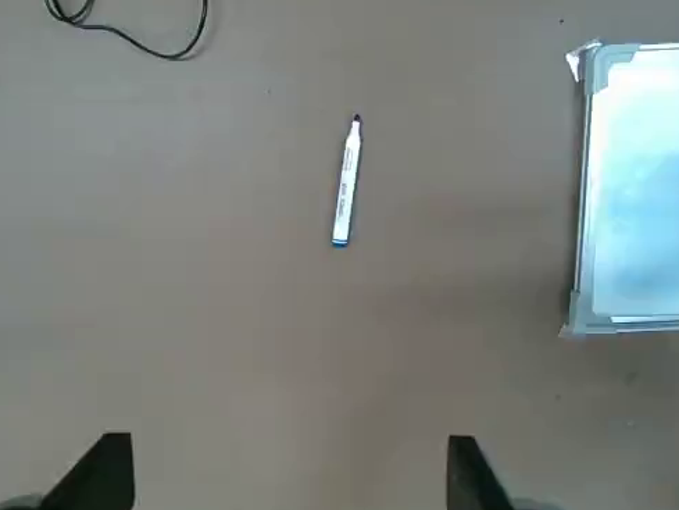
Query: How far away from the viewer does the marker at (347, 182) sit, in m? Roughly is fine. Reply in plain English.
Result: Somewhere near 0.57 m.
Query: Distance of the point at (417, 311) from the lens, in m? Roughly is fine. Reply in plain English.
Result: I'd say 0.60 m.
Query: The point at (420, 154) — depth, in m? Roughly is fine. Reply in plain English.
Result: It's roughly 0.57 m from the lens.
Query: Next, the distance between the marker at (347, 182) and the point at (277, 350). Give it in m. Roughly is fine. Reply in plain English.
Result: Approximately 0.20 m.
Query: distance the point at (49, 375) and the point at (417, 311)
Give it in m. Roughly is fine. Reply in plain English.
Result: Approximately 0.43 m.
